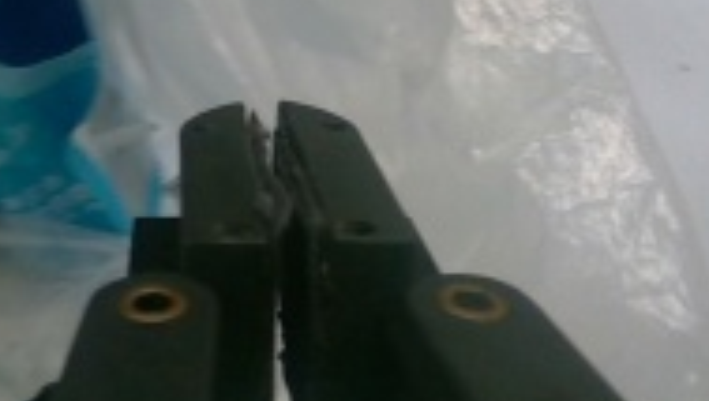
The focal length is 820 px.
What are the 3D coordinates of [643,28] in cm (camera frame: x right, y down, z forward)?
(9.3, -5.8, 28.7)

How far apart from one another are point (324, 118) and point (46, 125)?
91 mm

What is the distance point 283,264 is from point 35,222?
133 mm

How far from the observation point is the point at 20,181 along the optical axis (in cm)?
19.1

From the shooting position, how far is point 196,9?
216 mm

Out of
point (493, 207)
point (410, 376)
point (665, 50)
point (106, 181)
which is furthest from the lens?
point (665, 50)

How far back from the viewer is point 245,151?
0.325ft

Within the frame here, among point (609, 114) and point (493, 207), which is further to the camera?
point (609, 114)

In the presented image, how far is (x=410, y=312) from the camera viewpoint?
7.3 cm

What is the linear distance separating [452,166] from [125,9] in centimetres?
9.9

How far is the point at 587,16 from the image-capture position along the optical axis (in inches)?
10.98

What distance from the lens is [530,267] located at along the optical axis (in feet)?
0.718

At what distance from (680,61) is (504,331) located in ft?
0.750

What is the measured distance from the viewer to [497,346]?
0.070 meters

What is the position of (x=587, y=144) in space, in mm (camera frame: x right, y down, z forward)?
(63, -16, 243)

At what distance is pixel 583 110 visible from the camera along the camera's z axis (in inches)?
9.82

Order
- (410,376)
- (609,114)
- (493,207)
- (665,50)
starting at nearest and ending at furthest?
(410,376)
(493,207)
(609,114)
(665,50)

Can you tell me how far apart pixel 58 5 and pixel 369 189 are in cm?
9.7

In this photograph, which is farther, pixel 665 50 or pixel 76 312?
pixel 665 50

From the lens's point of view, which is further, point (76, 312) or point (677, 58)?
point (677, 58)

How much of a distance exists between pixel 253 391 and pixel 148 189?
136 millimetres

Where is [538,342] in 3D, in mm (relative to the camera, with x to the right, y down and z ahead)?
(14, 11, 71)

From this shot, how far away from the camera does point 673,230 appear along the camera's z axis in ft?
0.758
